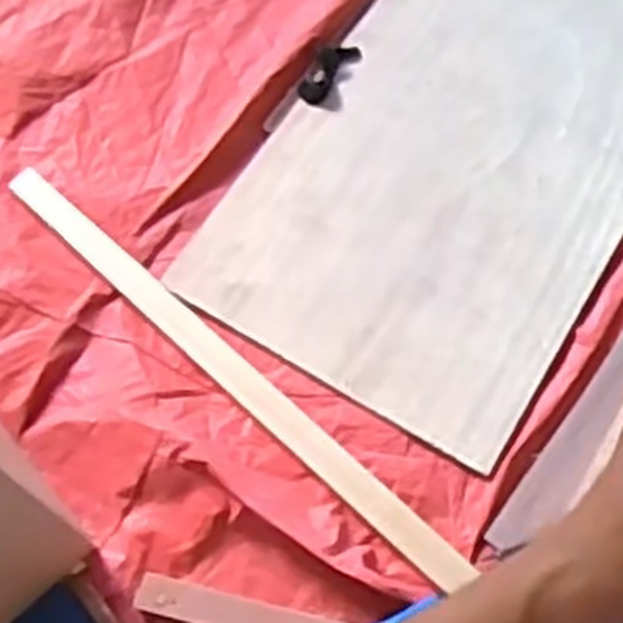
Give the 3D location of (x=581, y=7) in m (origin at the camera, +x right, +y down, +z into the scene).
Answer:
(0.445, -0.502, 1.618)

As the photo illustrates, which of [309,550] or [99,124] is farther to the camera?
[99,124]

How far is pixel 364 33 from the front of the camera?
1.634 meters

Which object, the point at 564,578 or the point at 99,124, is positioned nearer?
the point at 564,578

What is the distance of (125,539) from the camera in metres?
1.378

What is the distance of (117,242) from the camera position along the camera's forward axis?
5.045 feet

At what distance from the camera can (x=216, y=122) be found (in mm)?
1613

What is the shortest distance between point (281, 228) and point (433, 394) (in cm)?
33.9

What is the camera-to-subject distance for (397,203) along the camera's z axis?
1523 mm

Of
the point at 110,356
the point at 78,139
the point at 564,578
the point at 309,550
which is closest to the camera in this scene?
the point at 564,578

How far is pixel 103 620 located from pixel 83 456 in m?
0.206

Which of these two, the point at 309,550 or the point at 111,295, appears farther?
the point at 111,295

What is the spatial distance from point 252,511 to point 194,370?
213 mm

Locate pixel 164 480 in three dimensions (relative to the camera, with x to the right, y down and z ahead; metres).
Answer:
(-0.184, 0.212, 1.373)

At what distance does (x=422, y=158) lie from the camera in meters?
1.547

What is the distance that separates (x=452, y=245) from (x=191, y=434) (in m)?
0.450

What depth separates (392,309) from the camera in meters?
1.469

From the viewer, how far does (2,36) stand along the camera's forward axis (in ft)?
5.545

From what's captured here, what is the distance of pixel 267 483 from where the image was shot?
1.368 m

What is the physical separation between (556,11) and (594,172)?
30.3cm

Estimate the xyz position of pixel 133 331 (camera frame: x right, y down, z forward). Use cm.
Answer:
(-24.7, 2.5, 148.3)

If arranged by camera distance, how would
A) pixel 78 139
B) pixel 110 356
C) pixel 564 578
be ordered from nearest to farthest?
pixel 564 578, pixel 110 356, pixel 78 139

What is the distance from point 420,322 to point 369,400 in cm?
13.3
